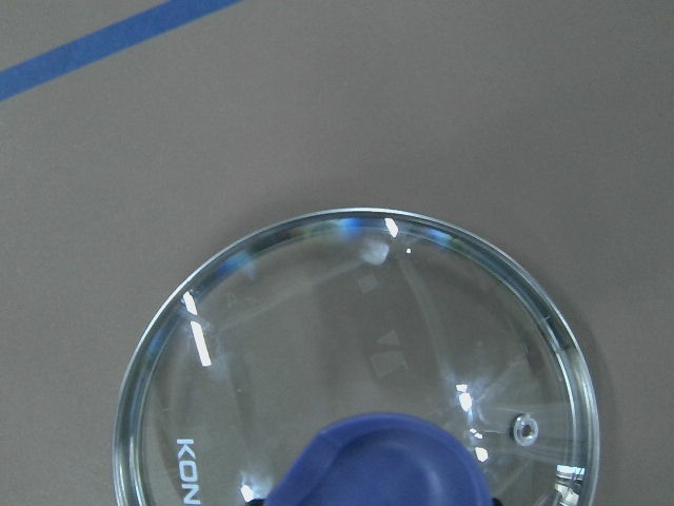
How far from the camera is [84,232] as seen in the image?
0.187 m

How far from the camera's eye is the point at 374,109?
0.187m

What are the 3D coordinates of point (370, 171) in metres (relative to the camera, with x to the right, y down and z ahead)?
(0.013, -0.032, 0.189)

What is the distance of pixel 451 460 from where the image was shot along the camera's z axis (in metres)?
0.128

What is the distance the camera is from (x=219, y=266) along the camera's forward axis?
188 mm

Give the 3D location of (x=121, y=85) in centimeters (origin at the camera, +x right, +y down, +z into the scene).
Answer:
(-8.1, -6.4, 18.4)

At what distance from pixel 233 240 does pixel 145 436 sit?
83mm

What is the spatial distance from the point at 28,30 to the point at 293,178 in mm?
113

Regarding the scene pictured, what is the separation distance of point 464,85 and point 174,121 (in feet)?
0.367

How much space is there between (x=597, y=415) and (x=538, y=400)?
0.025 metres

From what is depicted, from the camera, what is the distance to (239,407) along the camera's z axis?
0.190 metres

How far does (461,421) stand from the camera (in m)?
0.189

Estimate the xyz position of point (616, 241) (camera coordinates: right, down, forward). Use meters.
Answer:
(0.110, -0.005, 0.192)

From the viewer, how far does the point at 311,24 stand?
18.5 cm

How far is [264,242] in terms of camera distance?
0.189m

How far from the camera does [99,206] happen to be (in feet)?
0.613

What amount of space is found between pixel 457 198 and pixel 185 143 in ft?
0.349

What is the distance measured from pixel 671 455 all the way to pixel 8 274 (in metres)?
0.273
